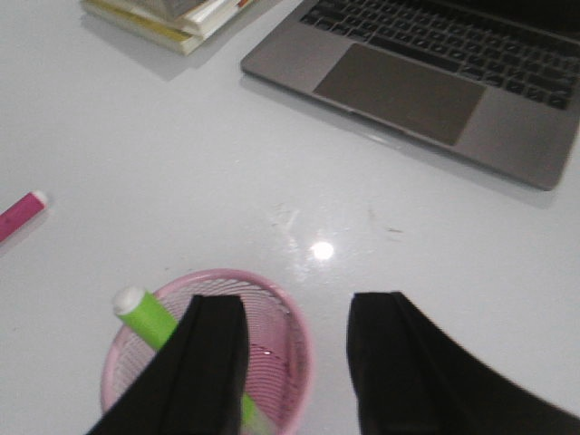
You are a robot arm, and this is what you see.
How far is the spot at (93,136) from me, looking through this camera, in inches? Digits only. 15.9
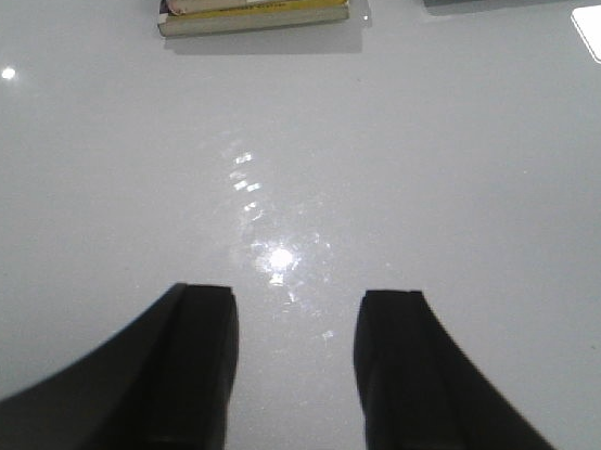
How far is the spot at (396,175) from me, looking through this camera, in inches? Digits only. 13.4
